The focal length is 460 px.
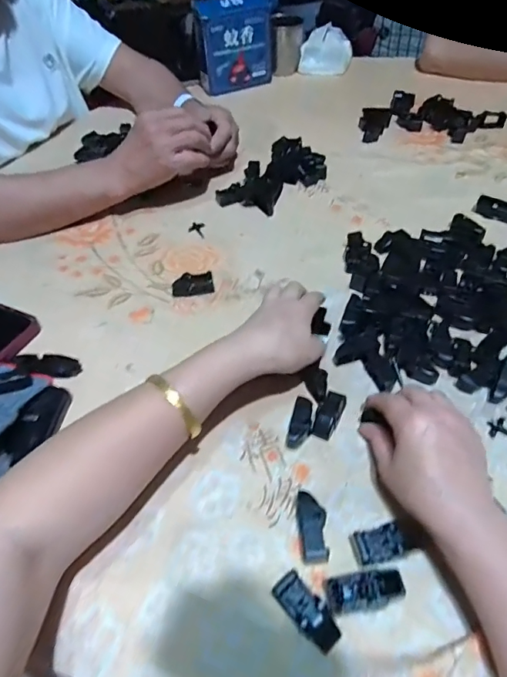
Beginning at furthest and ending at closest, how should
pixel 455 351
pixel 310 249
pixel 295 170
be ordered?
pixel 295 170
pixel 310 249
pixel 455 351

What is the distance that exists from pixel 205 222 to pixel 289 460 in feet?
1.227

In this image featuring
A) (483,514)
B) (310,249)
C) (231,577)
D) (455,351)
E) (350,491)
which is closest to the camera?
(483,514)

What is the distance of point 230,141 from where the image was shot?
684mm

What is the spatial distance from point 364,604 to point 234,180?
22.37 inches

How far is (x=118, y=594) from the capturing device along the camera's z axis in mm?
326

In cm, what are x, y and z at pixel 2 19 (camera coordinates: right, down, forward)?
(-40.9, -51.9, 74.9)

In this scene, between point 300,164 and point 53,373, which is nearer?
point 53,373

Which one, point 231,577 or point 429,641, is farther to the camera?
point 231,577

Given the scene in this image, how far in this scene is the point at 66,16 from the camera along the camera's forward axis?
83.7cm

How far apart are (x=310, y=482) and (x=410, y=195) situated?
1.481 ft

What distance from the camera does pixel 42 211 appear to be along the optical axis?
2.012 ft

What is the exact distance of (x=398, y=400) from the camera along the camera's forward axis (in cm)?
35.4

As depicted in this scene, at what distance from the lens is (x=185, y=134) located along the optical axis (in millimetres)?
602

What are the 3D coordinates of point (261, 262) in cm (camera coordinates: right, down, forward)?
(1.0, -9.4, 56.8)

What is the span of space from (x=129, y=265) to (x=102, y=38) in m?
0.572

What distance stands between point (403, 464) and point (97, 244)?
0.479 metres

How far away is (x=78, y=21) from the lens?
0.851 meters

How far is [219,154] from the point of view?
674mm

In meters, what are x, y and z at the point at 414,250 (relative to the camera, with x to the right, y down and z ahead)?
(0.190, -0.103, 0.543)

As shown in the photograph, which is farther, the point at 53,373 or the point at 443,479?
the point at 53,373

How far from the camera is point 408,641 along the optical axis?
29.8 cm

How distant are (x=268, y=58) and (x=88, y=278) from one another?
668mm
